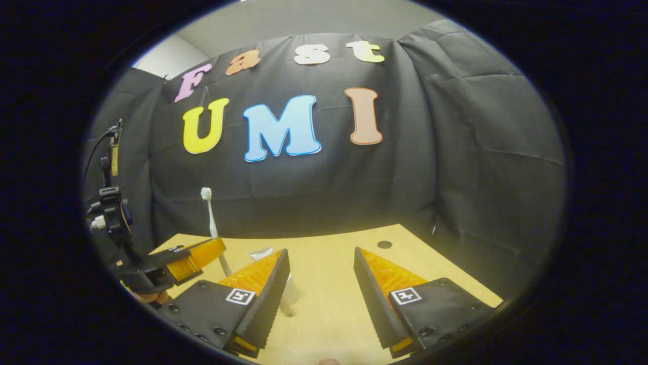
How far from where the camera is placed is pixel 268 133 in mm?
658

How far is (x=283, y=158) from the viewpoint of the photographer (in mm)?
674

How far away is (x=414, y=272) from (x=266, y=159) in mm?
724

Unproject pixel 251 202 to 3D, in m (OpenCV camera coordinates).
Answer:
(-0.338, 0.078, 0.694)

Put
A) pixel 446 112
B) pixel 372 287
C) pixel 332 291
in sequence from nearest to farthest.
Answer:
pixel 372 287 → pixel 332 291 → pixel 446 112

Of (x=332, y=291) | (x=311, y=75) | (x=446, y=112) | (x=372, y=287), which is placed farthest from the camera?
(x=311, y=75)

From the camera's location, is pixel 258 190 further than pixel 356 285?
Yes

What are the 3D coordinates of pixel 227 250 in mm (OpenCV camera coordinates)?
(-372, 274, 499)

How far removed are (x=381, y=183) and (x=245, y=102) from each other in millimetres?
800

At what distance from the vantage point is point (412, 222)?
0.703 metres

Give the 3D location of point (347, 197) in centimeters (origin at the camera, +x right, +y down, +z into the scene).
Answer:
(9.8, 5.2, 70.8)

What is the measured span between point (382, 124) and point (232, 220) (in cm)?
87.8

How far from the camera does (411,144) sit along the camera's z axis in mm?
638

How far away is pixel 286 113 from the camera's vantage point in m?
0.645

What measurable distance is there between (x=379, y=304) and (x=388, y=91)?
87.3cm

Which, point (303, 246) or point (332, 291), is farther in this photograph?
point (303, 246)

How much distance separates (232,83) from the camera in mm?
610

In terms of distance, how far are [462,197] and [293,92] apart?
0.909 metres

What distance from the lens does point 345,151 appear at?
2.206ft

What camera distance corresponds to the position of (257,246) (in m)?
0.552

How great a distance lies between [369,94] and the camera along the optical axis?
62.1cm

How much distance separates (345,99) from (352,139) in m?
0.222

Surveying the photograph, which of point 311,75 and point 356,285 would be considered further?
point 311,75
